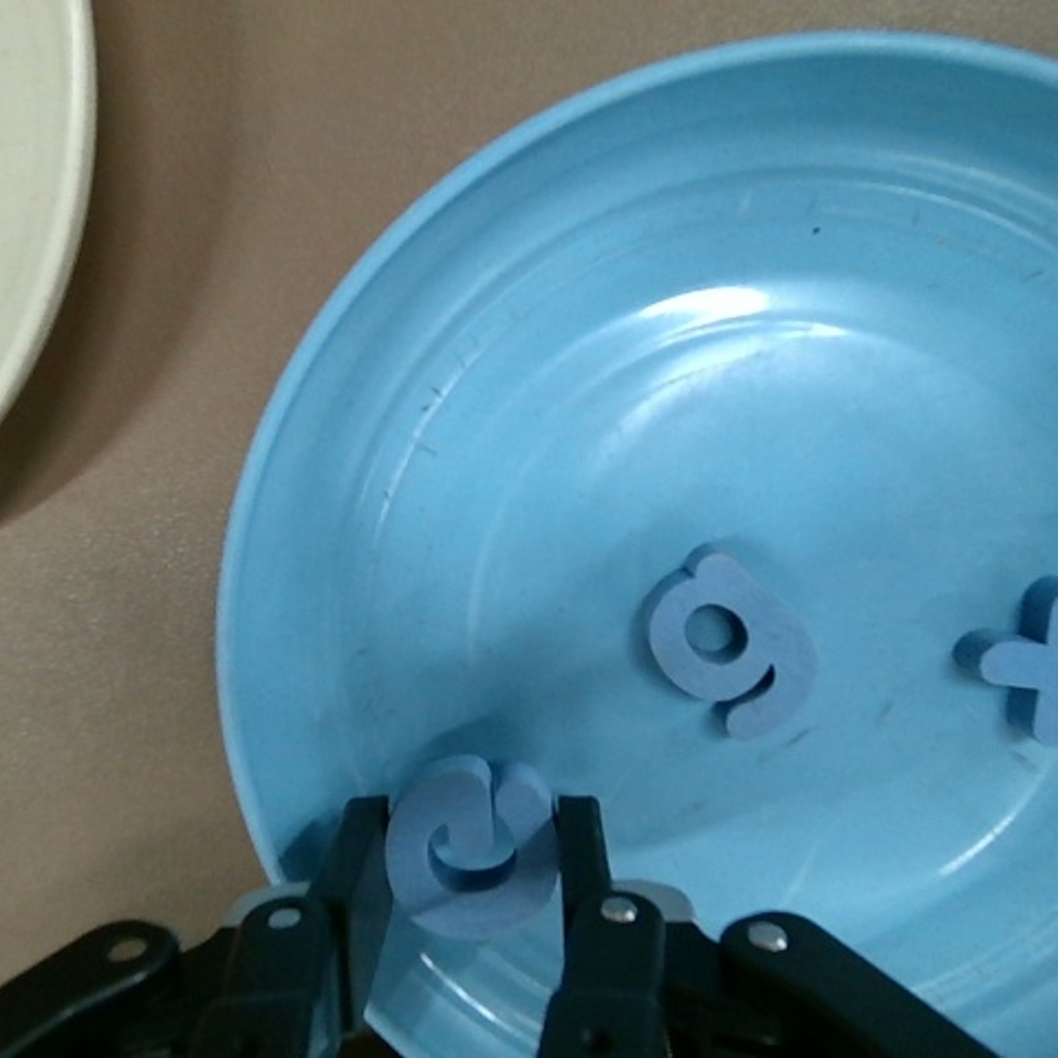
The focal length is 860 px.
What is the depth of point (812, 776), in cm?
16.4
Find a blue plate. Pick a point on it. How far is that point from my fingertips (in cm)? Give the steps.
Where the fingertips would meet: pixel (471, 843), depth: about 16.4 cm
Blue plate: pixel (858, 314), depth: about 15.0 cm
Ahead = object depth - fingertip depth = 15.0 - 16.4 = -1.4 cm
Right of the fingertips: about 6.9 cm
Down from the fingertips: about -9.8 cm
Total distance = sqrt(ahead^2 + right^2 + down^2) = sqrt((-1.4)^2 + 6.9^2 + (-9.8)^2) = 12.1 cm
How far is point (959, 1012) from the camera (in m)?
0.162
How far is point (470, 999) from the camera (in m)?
0.159
